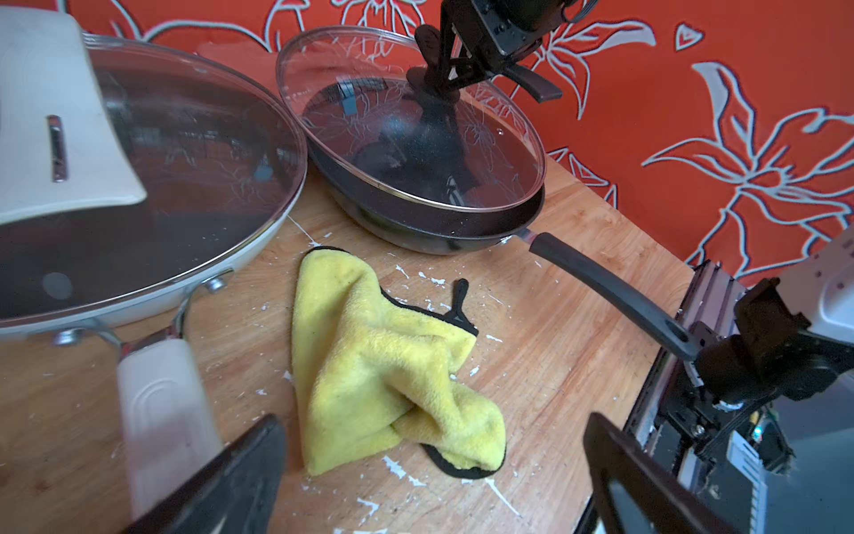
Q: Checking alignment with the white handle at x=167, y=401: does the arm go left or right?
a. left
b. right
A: a.
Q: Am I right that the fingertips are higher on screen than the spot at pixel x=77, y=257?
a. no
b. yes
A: a.
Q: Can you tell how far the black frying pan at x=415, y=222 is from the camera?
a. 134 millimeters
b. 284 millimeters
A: b.
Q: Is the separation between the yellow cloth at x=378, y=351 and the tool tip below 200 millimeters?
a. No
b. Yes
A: b.
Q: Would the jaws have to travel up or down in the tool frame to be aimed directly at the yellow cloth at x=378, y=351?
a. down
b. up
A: a.
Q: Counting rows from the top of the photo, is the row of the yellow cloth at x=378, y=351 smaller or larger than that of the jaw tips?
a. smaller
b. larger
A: a.
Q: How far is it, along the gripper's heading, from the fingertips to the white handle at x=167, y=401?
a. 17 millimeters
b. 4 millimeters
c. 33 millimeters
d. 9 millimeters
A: c.
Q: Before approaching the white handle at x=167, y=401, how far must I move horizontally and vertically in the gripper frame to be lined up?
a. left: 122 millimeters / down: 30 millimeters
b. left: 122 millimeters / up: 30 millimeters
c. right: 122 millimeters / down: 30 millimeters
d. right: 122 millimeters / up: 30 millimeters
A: a.
